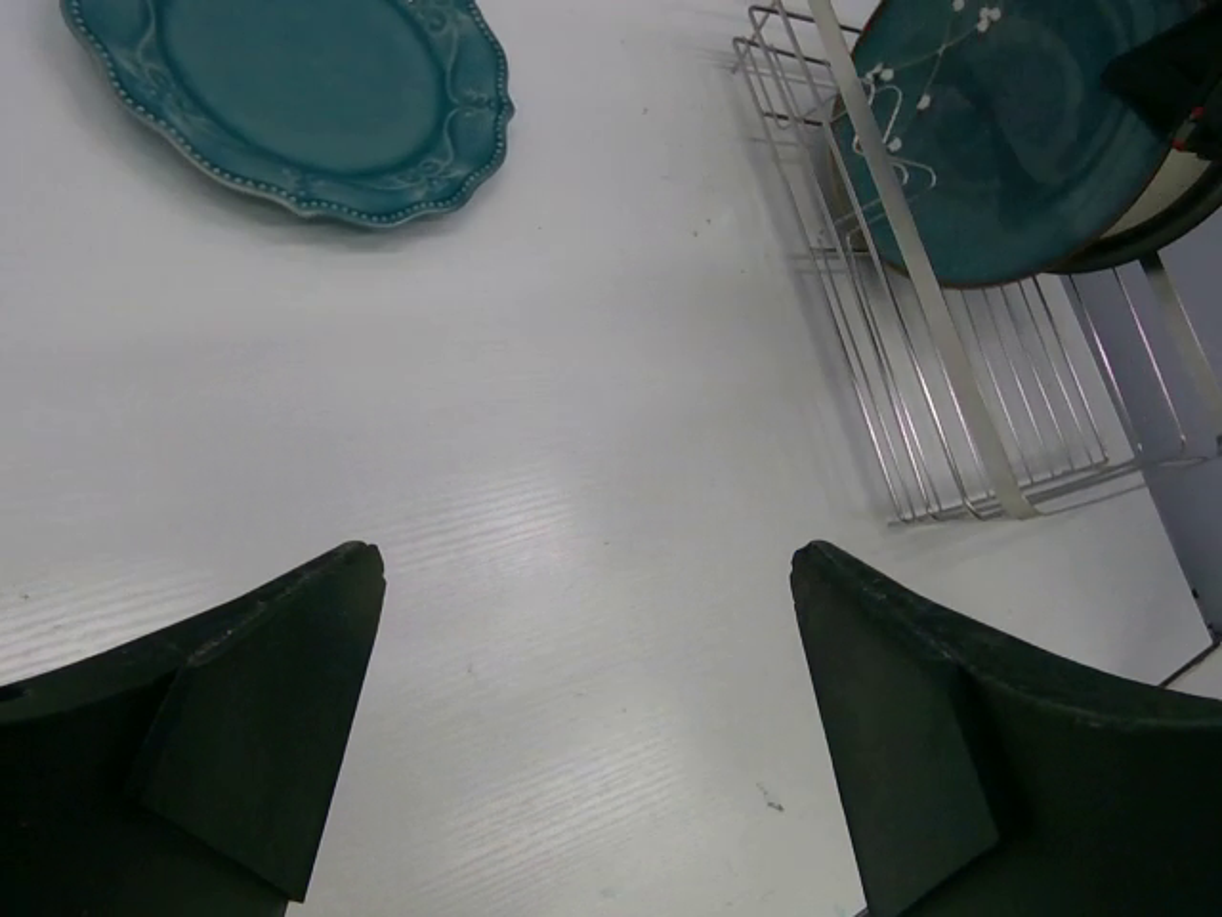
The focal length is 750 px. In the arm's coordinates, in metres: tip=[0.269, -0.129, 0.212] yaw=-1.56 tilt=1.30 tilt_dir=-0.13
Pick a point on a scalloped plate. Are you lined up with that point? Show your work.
Scalloped plate: pixel (363, 113)
Where the gripper would land if it went straight down: (377, 663)
Gap right in the image ≈ -0.042 m
Gap up in the image ≈ 0.270 m
Image right, in the arm's axes = (cos(yaw), sin(yaw)) = (cos(-1.56), sin(-1.56)) = (0.011, -1.000)
Image up, in the arm's axes = (-sin(yaw), cos(yaw)) = (1.000, 0.011)
Move = gap right × image right + gap up × image up = -0.042 × (0.011, -1.000) + 0.270 × (1.000, 0.011) = (0.270, 0.045) m
Target = tip + move = (0.269, -0.129) + (0.270, 0.045) = (0.539, -0.084) m
Length of the move = √(0.270² + 0.045²) = 0.274 m
Lined up (within 0.02 m)? 0.274 ≥ 0.02, so no
